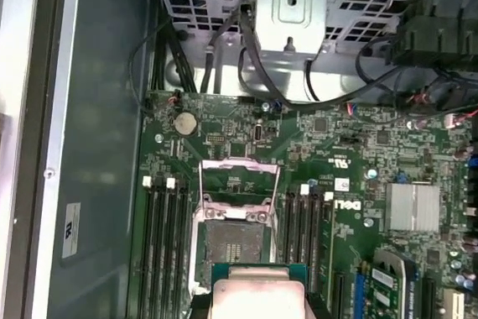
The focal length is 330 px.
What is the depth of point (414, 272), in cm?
23.2
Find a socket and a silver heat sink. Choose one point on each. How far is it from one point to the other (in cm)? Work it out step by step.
Socket: at (228, 237), depth: about 29.6 cm
Silver heat sink: at (413, 206), depth: about 29.3 cm
Offset in the image plane: about 16.6 cm
Depth offset = 29.6 - 29.3 = 0.3 cm
Distance = sqrt(offset in the image plane^2 + depth offset^2) = sqrt(16.6^2 + 0.3^2) = 16.6 cm
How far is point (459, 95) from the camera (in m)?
0.302
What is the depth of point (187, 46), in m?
0.325
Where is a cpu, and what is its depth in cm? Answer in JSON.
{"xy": [257, 316], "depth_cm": 14.8}
